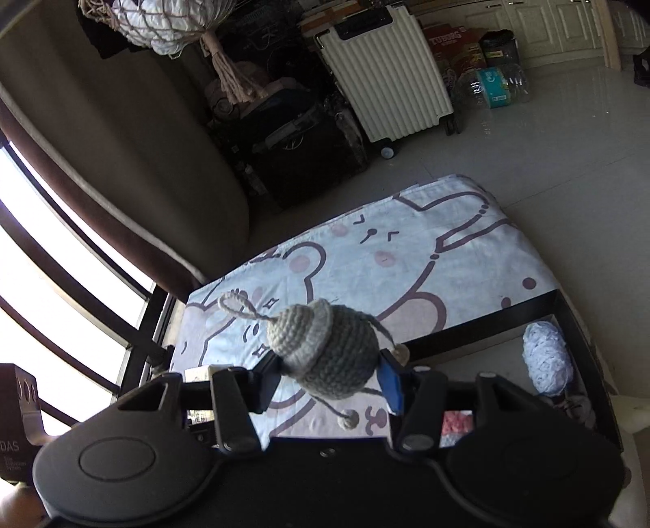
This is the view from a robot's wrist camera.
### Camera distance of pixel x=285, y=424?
36.6 centimeters

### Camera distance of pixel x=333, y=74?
83.2 centimeters

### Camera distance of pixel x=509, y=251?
36.7 centimeters

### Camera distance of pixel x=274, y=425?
37.2 centimeters

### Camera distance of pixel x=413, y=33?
69.7 centimeters

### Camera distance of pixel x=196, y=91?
112.8 centimeters

